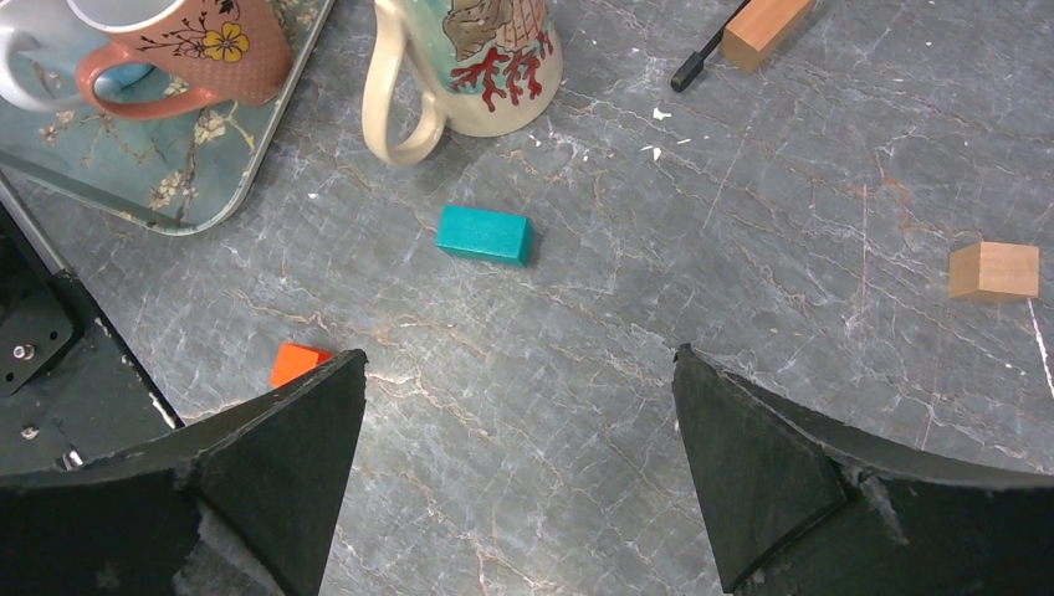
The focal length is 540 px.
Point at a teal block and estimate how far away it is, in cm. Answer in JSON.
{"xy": [485, 235], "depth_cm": 30.3}
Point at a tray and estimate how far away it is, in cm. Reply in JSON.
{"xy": [162, 180], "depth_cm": 36.8}
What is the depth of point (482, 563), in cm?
29.9
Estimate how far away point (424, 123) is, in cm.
32.3
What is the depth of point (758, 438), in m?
0.095
